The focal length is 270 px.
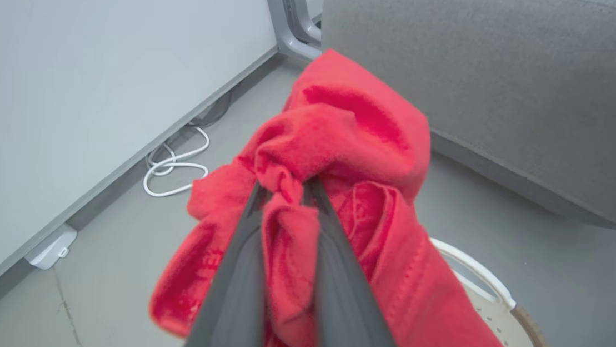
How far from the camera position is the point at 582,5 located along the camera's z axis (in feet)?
0.786

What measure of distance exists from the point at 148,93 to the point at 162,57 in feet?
0.254

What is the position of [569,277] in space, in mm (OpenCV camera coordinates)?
(387, 154, 409)

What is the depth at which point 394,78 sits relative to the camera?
42.0 cm

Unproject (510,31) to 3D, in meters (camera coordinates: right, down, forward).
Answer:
(0.217, -0.151, 0.282)

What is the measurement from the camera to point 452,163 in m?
0.538

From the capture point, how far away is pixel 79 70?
0.406 m

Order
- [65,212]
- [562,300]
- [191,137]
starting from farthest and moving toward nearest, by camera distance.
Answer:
[191,137], [65,212], [562,300]

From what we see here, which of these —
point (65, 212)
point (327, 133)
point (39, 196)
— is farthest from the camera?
point (65, 212)

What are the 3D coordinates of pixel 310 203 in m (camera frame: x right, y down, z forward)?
(0.001, 0.009, 0.084)

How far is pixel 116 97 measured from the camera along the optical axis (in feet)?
1.551

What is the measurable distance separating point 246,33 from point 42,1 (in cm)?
38.1

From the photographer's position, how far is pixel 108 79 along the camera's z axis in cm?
44.6

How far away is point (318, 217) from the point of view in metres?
0.077

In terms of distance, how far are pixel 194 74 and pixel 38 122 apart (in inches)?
11.31

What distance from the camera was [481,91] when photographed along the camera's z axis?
340 millimetres

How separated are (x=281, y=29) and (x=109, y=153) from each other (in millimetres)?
502

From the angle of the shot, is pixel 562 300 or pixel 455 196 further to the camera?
pixel 455 196

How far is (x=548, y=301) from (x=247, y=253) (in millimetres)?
515

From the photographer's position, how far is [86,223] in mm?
575

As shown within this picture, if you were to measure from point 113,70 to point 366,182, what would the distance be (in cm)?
53.7

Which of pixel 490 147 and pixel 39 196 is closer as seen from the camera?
pixel 490 147

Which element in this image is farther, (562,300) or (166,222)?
(166,222)
